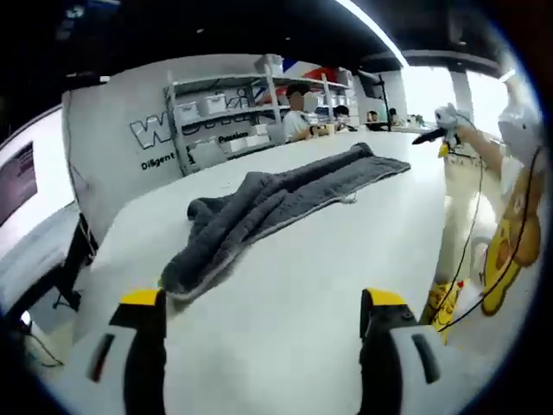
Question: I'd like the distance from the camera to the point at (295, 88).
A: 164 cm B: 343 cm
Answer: A: 164 cm

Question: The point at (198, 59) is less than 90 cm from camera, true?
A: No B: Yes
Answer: A: No

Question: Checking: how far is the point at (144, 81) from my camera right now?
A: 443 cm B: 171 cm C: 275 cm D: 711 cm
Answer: B: 171 cm

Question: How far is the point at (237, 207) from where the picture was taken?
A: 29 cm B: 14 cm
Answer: A: 29 cm

